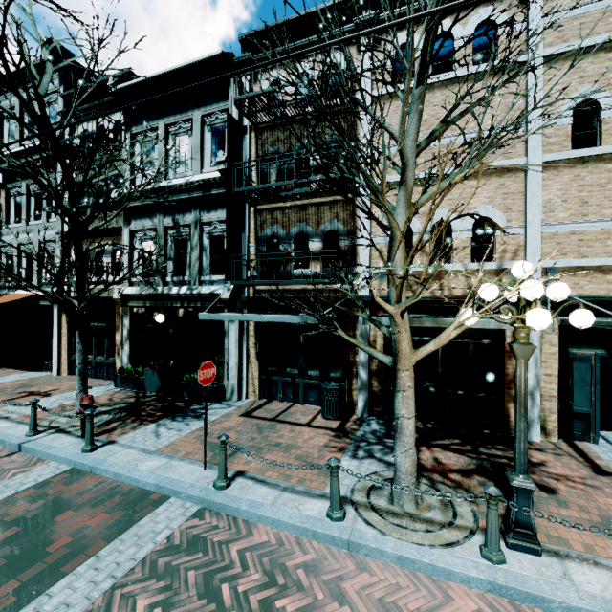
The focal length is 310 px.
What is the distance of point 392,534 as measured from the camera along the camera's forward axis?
414 cm

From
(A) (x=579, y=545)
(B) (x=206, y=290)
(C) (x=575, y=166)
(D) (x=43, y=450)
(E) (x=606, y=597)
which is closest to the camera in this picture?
(E) (x=606, y=597)

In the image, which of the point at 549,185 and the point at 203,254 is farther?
the point at 203,254

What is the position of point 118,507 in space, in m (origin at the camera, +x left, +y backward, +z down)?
(2.97, -4.84, 3.19)

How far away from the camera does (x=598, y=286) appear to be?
6922mm

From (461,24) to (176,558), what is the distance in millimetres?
12658

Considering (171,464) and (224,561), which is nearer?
(224,561)

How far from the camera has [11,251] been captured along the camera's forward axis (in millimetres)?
15039

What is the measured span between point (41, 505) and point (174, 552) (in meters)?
2.64

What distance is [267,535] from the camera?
4285 millimetres

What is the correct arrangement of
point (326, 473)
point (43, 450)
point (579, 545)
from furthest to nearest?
point (43, 450), point (326, 473), point (579, 545)

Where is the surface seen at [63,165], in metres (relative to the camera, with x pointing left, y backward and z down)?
(5.98, -7.55, -3.46)

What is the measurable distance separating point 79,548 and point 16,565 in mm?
632

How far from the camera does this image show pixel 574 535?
4215 millimetres

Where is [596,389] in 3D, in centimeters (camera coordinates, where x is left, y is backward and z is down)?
(-664, -700, 191)

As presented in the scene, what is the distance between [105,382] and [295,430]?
29.1 ft

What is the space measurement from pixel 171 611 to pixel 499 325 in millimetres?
5746

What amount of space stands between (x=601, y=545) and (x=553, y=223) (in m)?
6.31

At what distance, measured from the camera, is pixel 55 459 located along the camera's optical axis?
6.23 metres

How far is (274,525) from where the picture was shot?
14.5 ft

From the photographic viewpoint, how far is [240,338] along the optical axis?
392 inches

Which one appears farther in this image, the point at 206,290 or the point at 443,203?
the point at 206,290

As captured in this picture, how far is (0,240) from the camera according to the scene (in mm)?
5684
